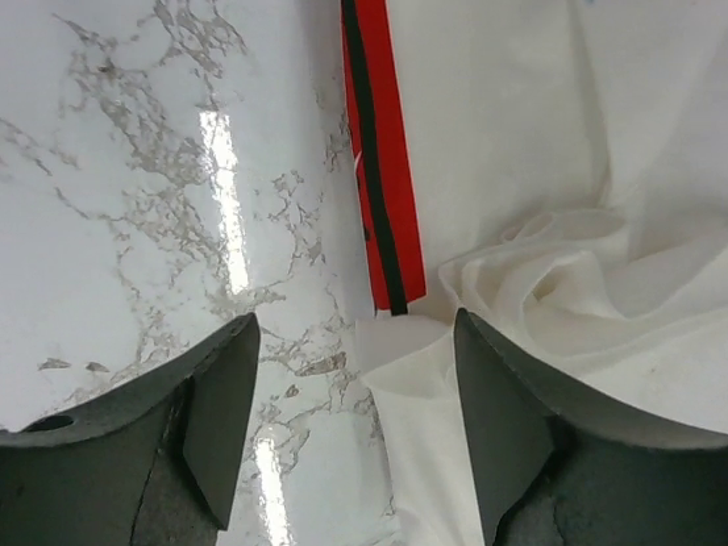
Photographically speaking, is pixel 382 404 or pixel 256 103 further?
pixel 382 404

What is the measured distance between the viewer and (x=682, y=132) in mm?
209

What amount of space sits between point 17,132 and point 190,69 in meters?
0.073

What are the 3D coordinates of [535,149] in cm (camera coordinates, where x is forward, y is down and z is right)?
(19.4, -4.7, 6.5)

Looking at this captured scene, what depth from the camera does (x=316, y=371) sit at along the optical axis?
9.83 inches

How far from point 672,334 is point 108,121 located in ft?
0.757

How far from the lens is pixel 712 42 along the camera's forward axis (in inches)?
6.46

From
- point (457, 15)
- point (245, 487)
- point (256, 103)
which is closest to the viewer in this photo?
point (457, 15)

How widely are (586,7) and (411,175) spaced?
0.266ft

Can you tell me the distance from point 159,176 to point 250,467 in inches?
6.21

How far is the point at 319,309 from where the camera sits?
236 mm

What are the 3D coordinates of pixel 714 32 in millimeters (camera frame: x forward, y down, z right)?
(162, -77, 112)

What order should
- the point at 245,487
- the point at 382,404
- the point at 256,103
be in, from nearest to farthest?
the point at 256,103
the point at 382,404
the point at 245,487

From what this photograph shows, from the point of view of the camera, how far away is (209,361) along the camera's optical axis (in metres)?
0.103

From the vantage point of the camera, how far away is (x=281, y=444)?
10.51 inches

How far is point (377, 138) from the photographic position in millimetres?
180

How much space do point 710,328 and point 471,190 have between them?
12.8 centimetres

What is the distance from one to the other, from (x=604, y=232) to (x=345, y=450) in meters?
0.166

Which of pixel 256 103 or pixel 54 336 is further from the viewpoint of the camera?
pixel 54 336

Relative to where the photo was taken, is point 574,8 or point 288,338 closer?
point 574,8

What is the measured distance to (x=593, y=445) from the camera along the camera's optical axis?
0.062 m

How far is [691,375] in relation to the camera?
232 millimetres

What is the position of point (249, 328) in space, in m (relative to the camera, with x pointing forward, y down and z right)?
(0.135, 0.014, -0.030)
